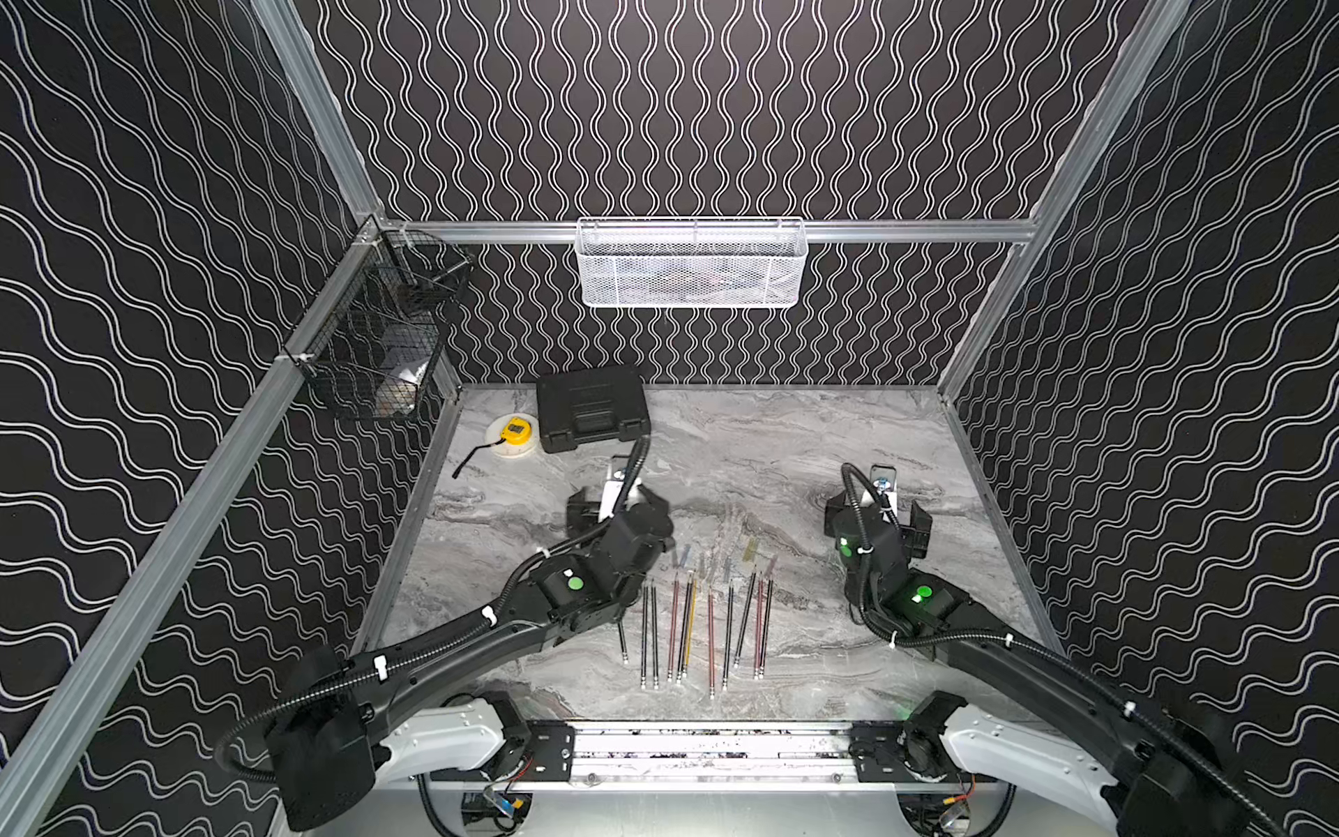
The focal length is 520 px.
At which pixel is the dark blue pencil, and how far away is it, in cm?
(685, 622), 87.9 cm
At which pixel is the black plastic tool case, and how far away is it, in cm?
(574, 406), 111.8 cm
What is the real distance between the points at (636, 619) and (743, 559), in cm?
22.2
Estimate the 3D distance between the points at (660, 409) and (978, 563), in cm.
69.9
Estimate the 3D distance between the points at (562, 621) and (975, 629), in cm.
42.5
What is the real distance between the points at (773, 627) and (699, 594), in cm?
13.5
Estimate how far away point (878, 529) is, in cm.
59.8
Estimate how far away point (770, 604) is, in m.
0.903
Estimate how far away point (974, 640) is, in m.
0.530
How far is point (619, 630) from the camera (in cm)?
87.1
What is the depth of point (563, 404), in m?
1.127
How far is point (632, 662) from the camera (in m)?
0.843
